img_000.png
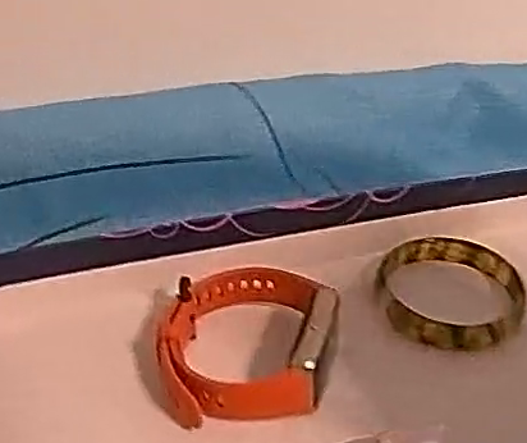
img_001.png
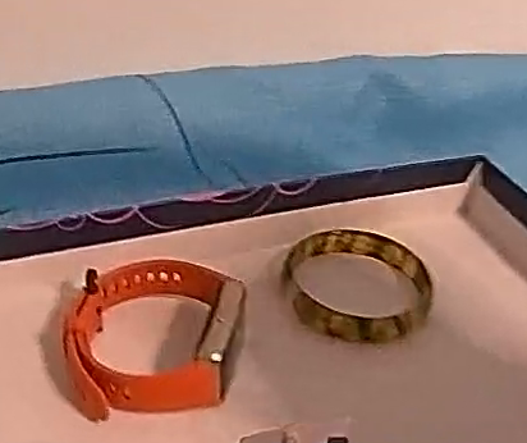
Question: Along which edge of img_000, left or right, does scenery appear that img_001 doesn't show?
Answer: left

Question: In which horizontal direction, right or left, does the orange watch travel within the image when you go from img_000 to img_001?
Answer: left

